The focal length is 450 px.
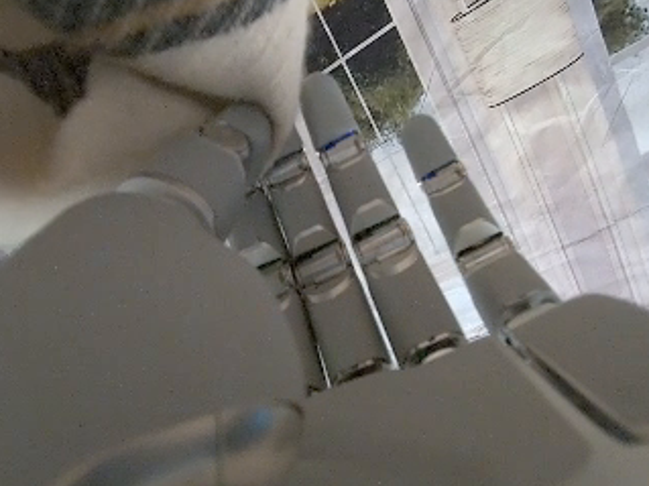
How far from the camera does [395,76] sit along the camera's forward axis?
593mm

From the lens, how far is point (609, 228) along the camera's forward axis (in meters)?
0.608

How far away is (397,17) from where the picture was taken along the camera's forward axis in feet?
1.868

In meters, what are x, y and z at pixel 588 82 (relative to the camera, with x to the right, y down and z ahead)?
(0.309, -0.172, 0.553)

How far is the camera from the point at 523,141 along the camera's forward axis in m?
0.589

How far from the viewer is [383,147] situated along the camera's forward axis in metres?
0.627

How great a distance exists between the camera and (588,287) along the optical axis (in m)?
0.646

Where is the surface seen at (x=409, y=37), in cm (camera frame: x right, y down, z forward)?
(10.4, -23.0, 57.3)

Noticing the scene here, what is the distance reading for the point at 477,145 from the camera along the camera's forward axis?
1.977 feet

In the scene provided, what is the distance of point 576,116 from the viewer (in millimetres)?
568

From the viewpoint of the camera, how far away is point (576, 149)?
0.581 m

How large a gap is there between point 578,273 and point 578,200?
0.101m

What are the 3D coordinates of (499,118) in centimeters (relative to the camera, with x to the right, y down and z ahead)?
(21.9, -14.2, 58.6)
